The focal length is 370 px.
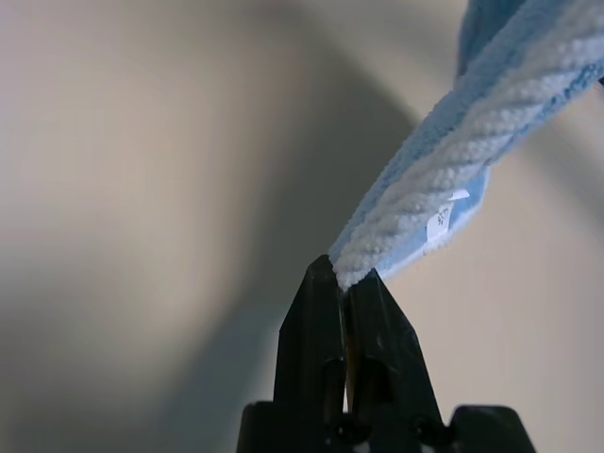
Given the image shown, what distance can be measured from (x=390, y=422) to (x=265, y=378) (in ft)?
0.333

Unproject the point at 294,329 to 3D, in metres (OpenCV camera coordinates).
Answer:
(-0.002, 0.023, 0.085)

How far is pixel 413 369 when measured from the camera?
0.245 ft

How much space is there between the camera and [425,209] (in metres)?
0.098

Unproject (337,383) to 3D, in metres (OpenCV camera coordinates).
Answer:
(0.007, 0.032, 0.077)

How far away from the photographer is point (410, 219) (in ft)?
0.328

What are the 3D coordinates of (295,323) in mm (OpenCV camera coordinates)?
(-2, 22, 87)

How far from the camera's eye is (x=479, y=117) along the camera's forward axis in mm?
88

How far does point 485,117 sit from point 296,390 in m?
0.074

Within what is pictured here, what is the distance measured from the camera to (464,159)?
9.1 cm

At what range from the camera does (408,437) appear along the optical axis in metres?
0.060

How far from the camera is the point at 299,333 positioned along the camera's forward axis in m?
0.083

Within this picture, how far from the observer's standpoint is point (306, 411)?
0.062 m

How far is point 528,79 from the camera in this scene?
0.268ft

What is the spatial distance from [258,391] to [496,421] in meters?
0.110

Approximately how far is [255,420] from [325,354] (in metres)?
0.021
